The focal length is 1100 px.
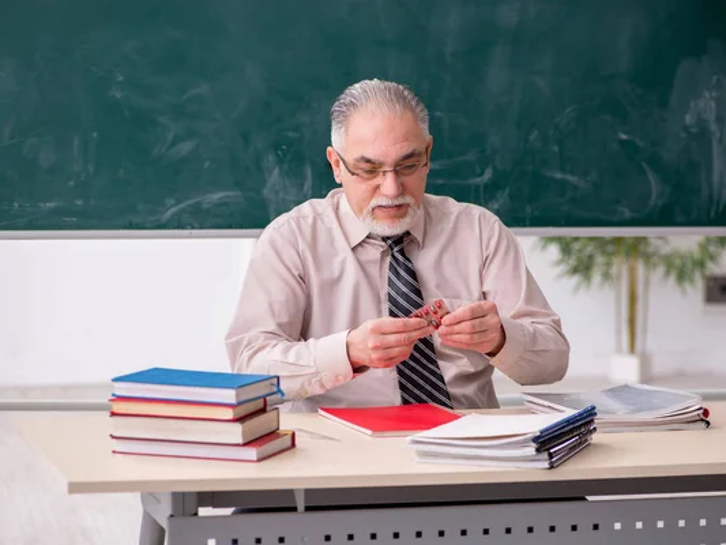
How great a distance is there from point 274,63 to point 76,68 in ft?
2.35

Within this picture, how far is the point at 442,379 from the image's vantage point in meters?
2.47

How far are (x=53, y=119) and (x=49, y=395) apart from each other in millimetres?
1367

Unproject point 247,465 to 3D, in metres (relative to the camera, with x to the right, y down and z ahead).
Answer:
(-0.18, 0.30, 1.74)

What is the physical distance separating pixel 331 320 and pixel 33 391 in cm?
266

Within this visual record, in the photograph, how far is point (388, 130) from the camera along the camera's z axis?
2.48 meters

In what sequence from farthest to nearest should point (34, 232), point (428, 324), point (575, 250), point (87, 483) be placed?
1. point (575, 250)
2. point (34, 232)
3. point (428, 324)
4. point (87, 483)

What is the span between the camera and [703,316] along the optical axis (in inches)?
211

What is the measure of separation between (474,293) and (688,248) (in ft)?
9.14

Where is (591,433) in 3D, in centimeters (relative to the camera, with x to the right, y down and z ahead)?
(40, 28, 192)

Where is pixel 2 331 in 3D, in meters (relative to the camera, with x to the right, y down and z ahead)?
(-1.55, 0.25, 4.71)

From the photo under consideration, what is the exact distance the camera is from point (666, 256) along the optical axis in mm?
5109

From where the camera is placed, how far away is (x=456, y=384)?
2.54 metres

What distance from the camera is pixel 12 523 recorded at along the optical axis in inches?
145

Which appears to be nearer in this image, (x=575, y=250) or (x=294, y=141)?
(x=294, y=141)

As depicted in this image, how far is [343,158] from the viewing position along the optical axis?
2531 millimetres

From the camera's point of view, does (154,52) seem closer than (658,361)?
Yes

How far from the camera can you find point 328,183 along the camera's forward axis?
4.16m

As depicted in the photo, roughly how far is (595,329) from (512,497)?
3.34 metres

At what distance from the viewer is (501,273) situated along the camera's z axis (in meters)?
2.60

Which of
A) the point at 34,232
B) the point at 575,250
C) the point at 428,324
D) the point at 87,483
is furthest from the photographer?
the point at 575,250

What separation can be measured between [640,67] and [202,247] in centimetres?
194
